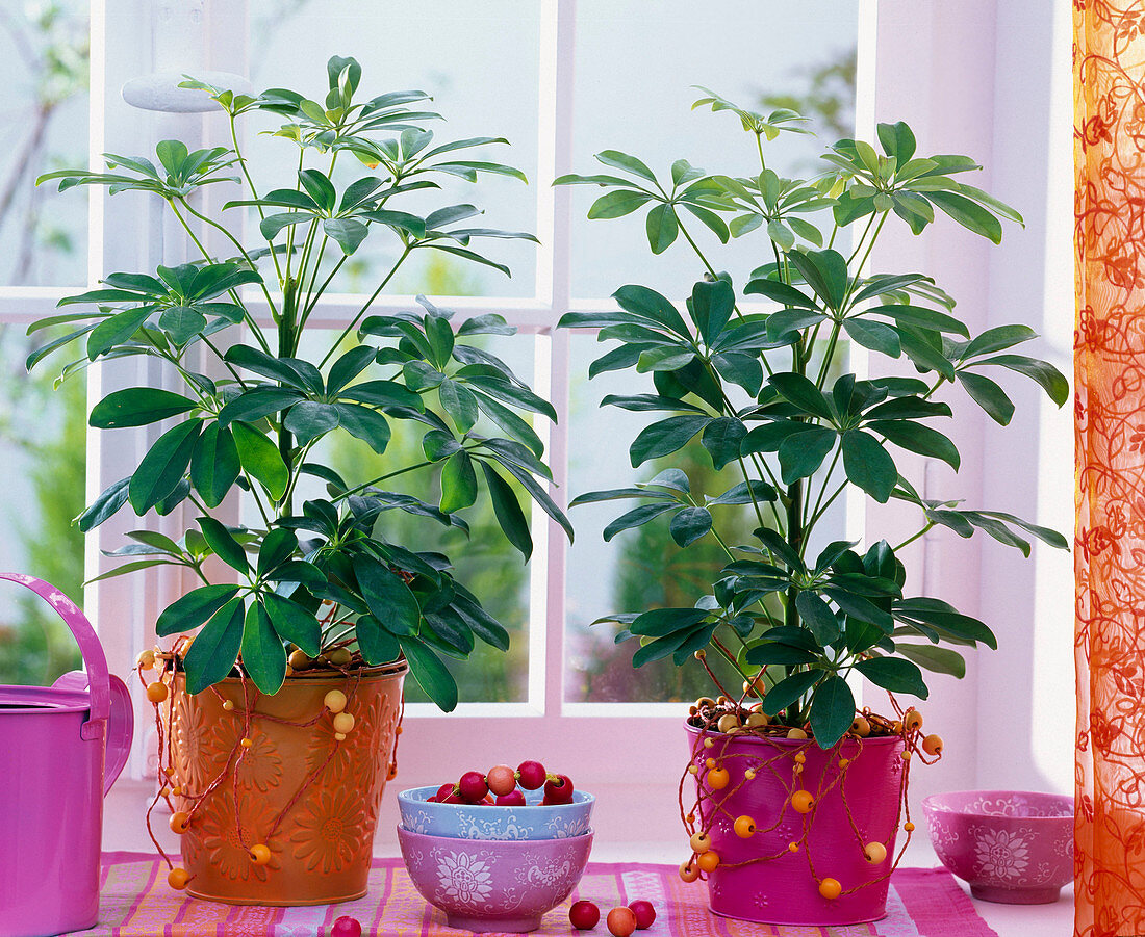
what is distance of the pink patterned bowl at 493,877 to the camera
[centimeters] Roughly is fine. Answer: 118 centimeters
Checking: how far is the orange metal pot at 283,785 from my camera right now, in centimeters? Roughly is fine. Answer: 122 centimeters
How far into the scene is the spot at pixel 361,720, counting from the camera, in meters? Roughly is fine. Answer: 1.23 meters
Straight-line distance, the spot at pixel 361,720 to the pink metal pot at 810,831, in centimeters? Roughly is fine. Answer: 31 centimeters
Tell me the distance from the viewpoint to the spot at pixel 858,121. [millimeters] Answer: 1502 millimeters
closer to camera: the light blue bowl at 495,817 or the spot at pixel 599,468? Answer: the light blue bowl at 495,817
